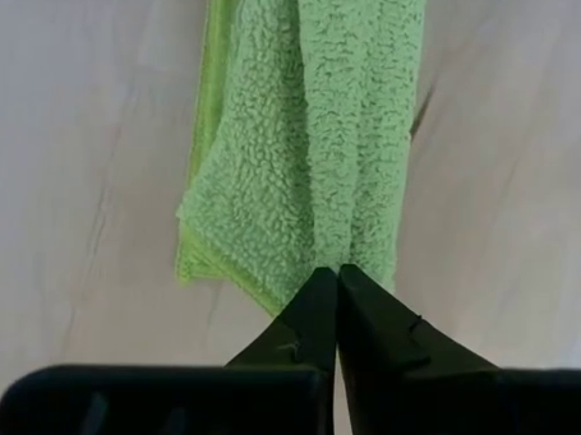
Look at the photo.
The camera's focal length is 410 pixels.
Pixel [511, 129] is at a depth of 145 millimetres.
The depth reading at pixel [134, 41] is 123 millimetres.
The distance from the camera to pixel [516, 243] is 152 millimetres.
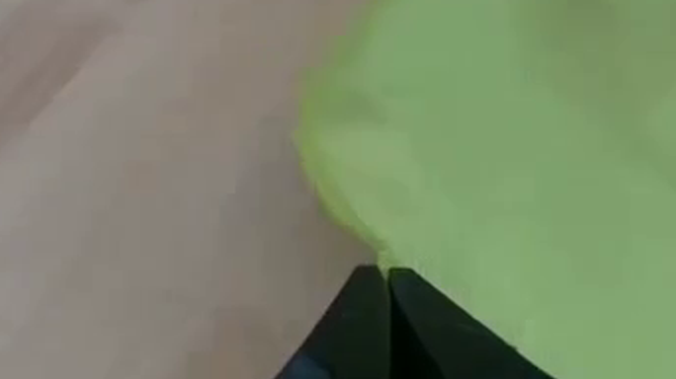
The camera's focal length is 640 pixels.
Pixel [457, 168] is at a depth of 203 millimetres.
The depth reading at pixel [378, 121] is 205 millimetres.
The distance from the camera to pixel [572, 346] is 190 millimetres.
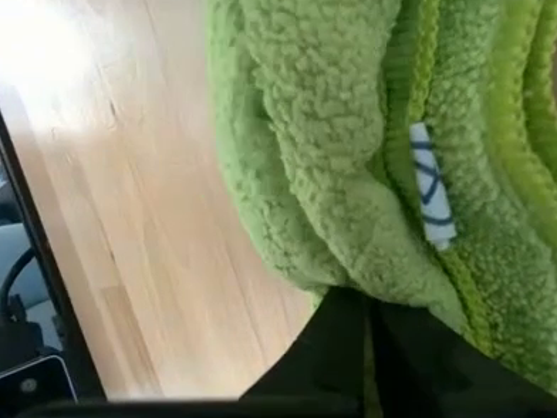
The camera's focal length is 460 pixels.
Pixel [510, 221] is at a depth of 82 millimetres.
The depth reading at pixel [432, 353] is 66 millimetres.
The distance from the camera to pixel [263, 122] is 88 millimetres.
